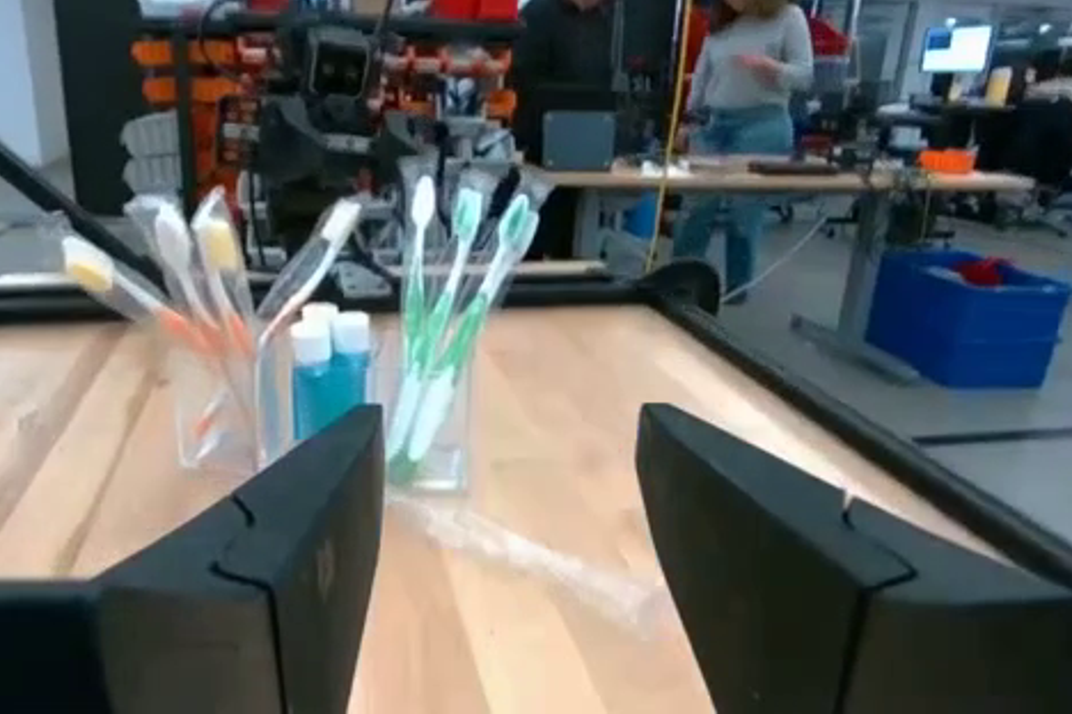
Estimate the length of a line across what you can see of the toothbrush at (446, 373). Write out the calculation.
True size ≈ 20.1 cm
Endpoints: (396, 479), (528, 207)
Size in pixels = √((528 − 396)² + (479 − 207)²) = 302 px
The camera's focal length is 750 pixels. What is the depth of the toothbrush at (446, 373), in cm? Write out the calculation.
Distance from the camera = focal length × true size ÷ size in pixels = 750 × 20.1 ÷ 302 = 49.9 cm
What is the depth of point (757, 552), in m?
0.074
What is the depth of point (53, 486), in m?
0.437
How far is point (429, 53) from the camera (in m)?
2.204
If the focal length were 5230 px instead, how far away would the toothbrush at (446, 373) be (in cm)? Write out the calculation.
Distance from the camera = focal length × true size ÷ size in pixels = 5230 × 20.1 ÷ 302 = 348.1 cm
